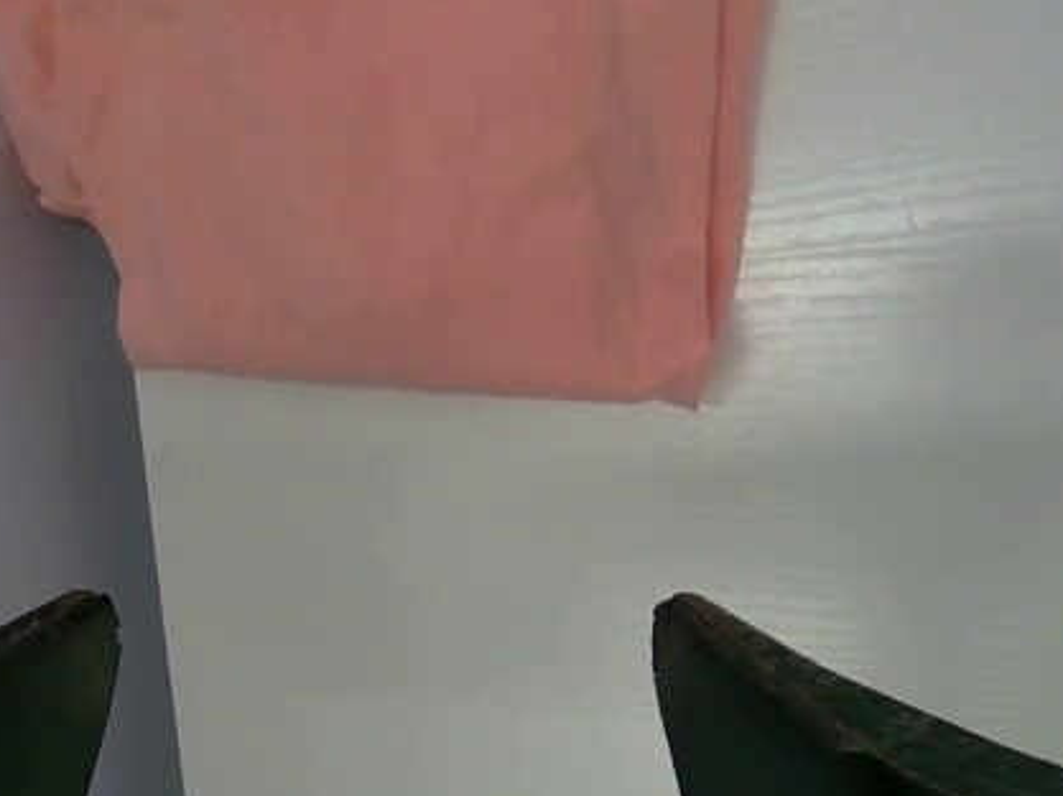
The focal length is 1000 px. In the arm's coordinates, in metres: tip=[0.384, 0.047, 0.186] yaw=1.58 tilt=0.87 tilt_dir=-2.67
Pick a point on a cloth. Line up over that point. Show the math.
Cloth: at (388, 126)
Spot straight below the gripper: (660, 481)
Error right in the image ~ -0.067 m
Error up in the image ~ 0.100 m
Image right, in the arm's axes = (cos(yaw), sin(yaw)) = (cos(1.58), sin(1.58)) = (-0.009, 1.000)
Image up, in the arm's axes = (-sin(yaw), cos(yaw)) = (-1.000, -0.009)
Move = error right * image right + error up * image up = -0.067 * (-0.009, 1.000) + 0.100 * (-1.000, -0.009) = (-0.099, -0.068) m
Goal = tip + move = (0.384, 0.047) + (-0.099, -0.068) = (0.285, -0.021) m
Length of the move = sqrt((-0.099)**2 + (-0.068)**2) = 0.120 m
Already lined up (within 0.02 m)? 0.120 >= 0.02, so no
